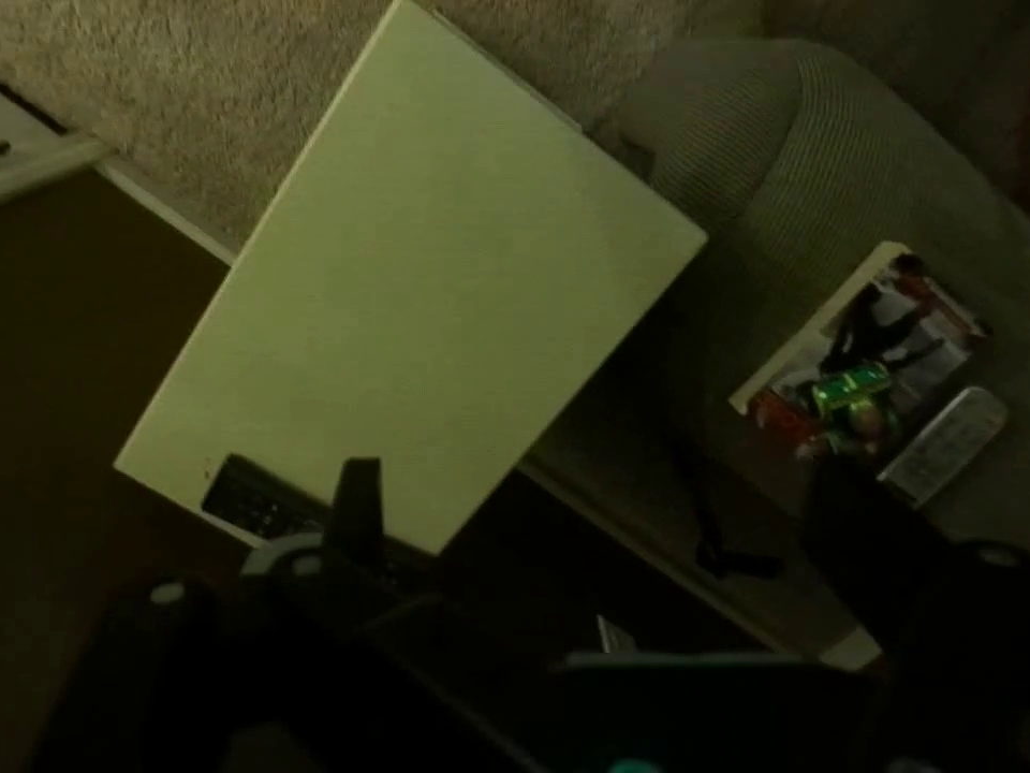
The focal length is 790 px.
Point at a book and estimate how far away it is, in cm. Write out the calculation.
Pixel: (852, 384)
Edges: (790, 448), (946, 289)
Size in the image = √((946 − 790)² + (448 − 289)²) = 223 px
True size ≈ 16.8 cm
Distance from the camera = focal length × true size / size in the image = 790 × 16.8 / 223 = 59.5 cm
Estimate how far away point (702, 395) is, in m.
0.698
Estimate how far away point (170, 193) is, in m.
1.277
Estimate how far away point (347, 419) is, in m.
0.607
